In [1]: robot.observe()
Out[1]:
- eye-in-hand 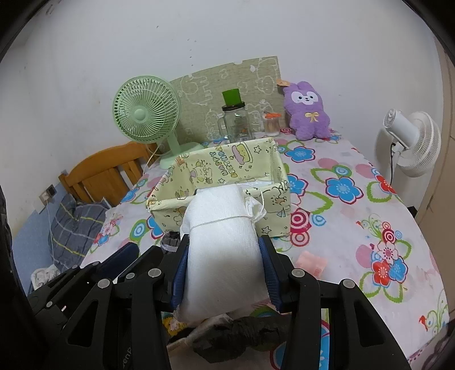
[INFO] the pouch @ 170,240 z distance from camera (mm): 227
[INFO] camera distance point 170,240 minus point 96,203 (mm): -635
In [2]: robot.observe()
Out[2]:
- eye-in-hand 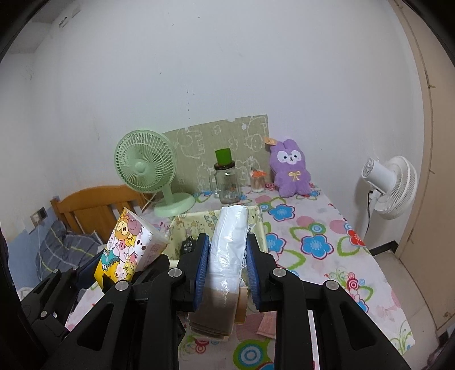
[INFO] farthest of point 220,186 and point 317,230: point 220,186
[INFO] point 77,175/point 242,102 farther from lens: point 77,175
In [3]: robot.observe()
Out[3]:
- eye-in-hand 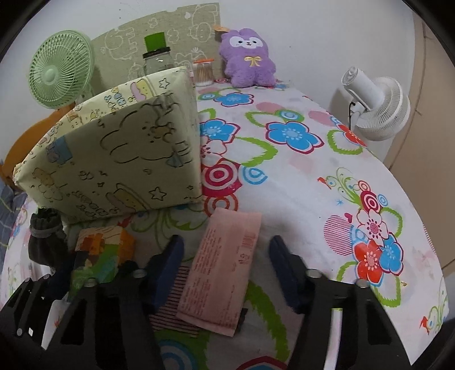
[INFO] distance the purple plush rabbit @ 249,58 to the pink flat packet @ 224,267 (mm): 455
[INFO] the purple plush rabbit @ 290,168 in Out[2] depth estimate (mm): 573
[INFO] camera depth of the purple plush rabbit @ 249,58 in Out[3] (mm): 338
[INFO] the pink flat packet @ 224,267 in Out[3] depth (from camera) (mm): 107
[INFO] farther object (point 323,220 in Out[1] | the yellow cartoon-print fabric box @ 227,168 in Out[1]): yellow cartoon-print fabric box @ 227,168 in Out[1]
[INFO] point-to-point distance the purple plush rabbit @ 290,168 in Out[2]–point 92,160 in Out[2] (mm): 947
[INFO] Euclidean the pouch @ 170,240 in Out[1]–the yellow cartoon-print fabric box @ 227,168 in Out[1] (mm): 184
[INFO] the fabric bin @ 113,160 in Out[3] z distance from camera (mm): 101
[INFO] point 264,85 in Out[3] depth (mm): 380
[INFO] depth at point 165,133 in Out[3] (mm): 96
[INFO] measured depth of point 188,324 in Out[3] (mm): 91
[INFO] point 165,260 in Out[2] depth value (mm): 126
